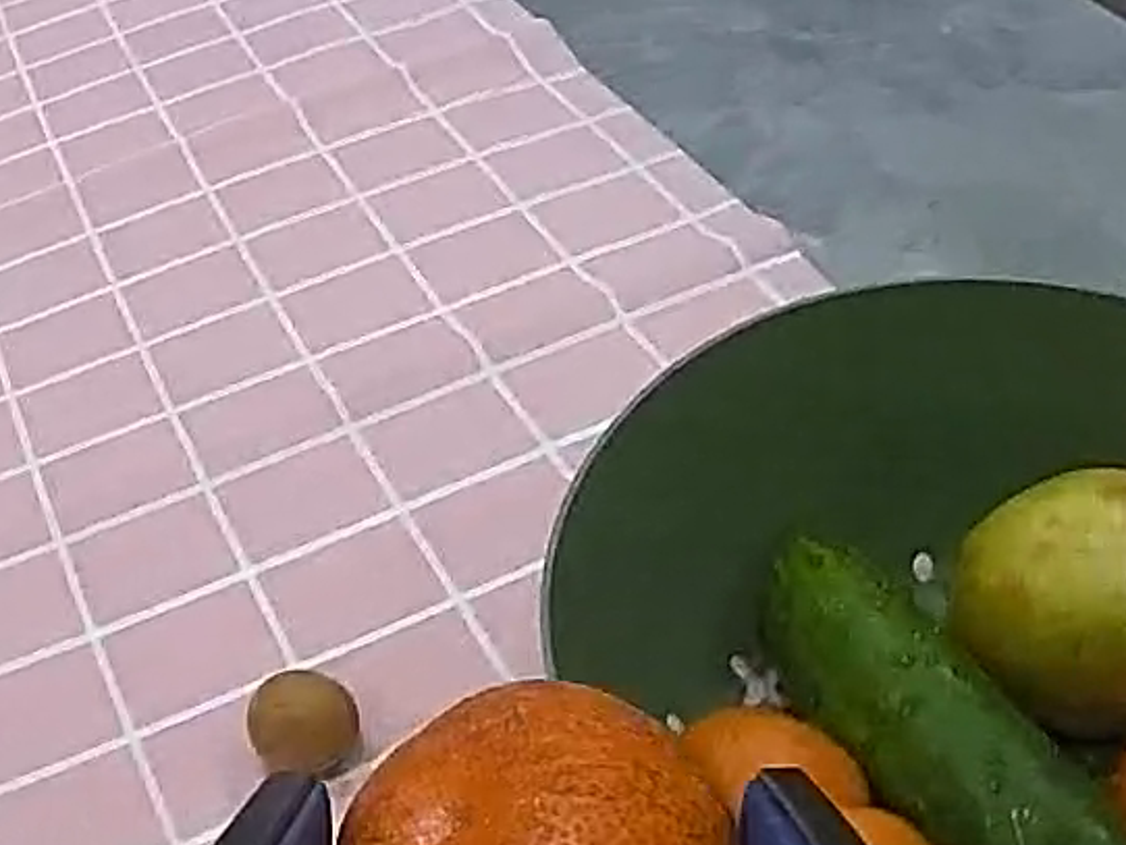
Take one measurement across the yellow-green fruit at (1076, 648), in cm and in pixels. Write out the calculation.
Actual span: about 6.2 cm
Endpoints: (1025, 487), (1105, 741)
Apparent span = sqrt((1105 - 1025)^2 + (741 - 487)^2) = 266 px
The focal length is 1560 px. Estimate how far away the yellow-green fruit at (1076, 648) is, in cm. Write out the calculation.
Depth = focal length * actual span / apparent span = 1560 * 6.2 / 266 = 36.4 cm
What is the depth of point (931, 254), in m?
1.18
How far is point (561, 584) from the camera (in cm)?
30.9
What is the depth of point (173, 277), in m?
0.53
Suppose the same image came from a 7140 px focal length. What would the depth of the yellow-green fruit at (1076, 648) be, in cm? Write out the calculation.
Depth = focal length * actual span / apparent span = 7140 * 6.2 / 266 = 166.4 cm
